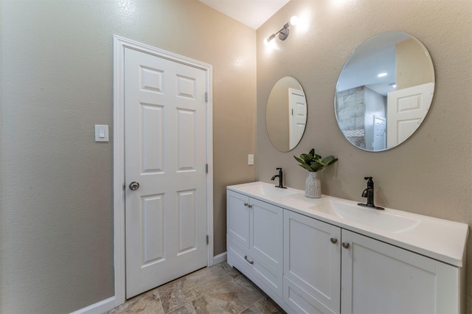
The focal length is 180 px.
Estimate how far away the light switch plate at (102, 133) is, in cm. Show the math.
Endpoints: (101, 124), (101, 142)
Actual size ≈ 13.2 cm
Size in the image = 142 - 124 = 18 px
Depth = focal length · actual size / size in the image = 180 · 13.2 / 18 = 132.0 cm
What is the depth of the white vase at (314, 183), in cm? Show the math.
Endpoints: (313, 171), (313, 198)
Actual size ≈ 22.2 cm
Size in the image = 198 - 171 = 27 px
Depth = focal length · actual size / size in the image = 180 · 22.2 / 27 = 148.0 cm
